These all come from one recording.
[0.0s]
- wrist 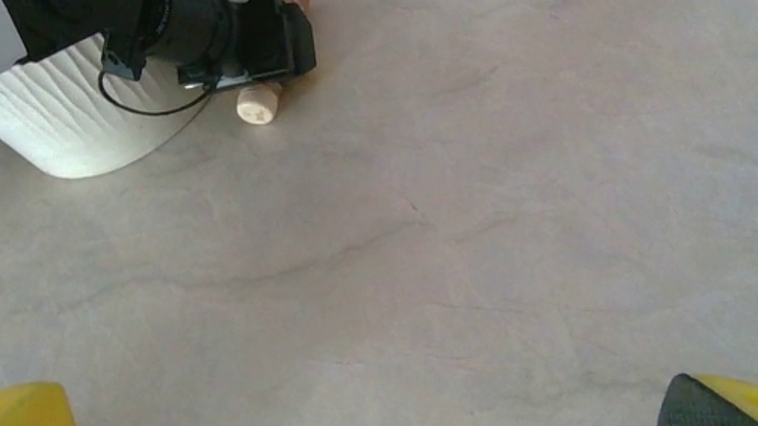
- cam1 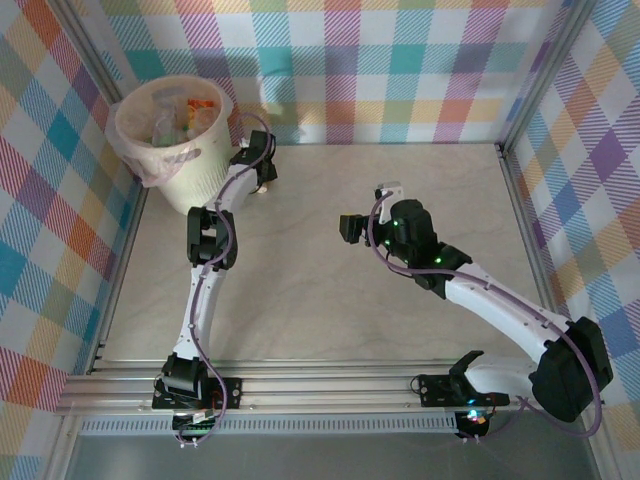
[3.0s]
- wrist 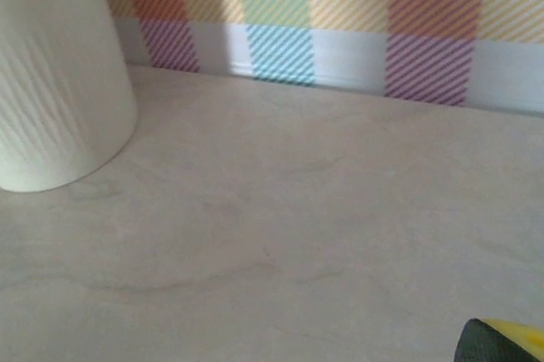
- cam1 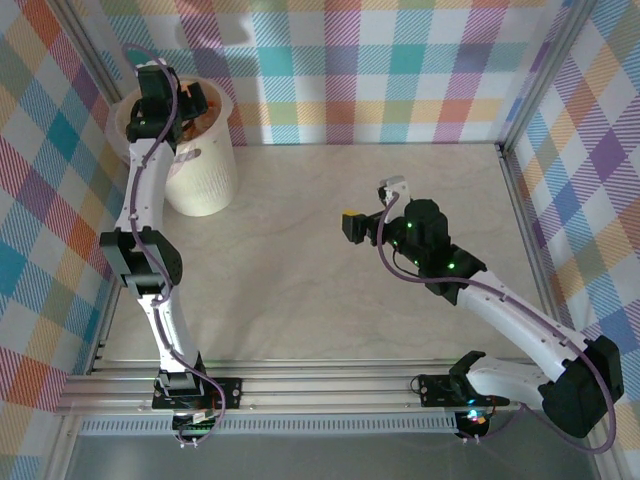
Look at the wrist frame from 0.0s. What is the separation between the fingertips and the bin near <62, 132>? 44.8 centimetres
